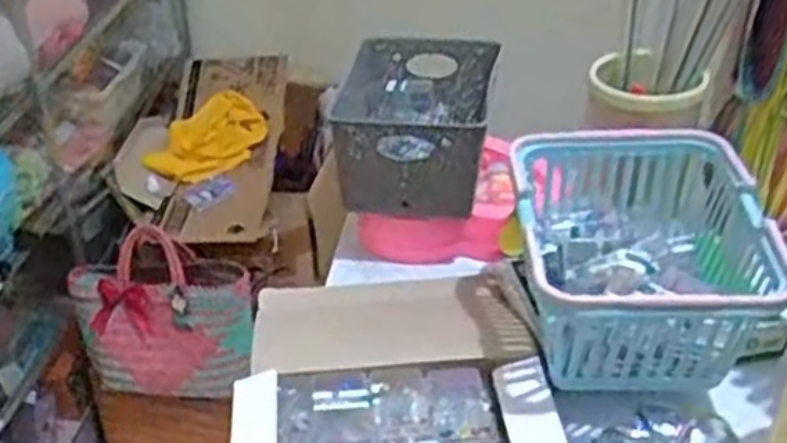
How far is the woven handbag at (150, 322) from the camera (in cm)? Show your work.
Opposite edges: (68, 293), (253, 293)
Physical span ≈ 34.0 cm
Span in pixels = 253 − 68 = 185 px
Focal length ≈ 920 px
Distance = focal length × physical span / span in pixels = 920 × 34.0 / 185 = 169.1 cm
